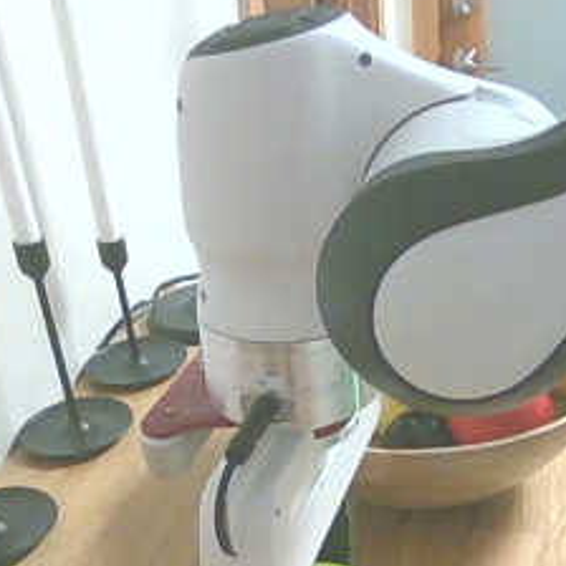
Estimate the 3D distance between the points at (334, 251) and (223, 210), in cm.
8.6
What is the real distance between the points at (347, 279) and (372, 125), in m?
0.101
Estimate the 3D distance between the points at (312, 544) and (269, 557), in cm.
6.1
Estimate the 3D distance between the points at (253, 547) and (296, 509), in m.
0.044
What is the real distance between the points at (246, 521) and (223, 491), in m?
0.021
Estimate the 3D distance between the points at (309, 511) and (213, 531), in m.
0.062
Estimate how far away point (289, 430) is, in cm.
47.1
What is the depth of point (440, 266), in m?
0.329
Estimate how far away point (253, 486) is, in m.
0.436
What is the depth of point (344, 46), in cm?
40.3
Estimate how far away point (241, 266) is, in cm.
43.1
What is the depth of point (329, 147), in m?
0.411
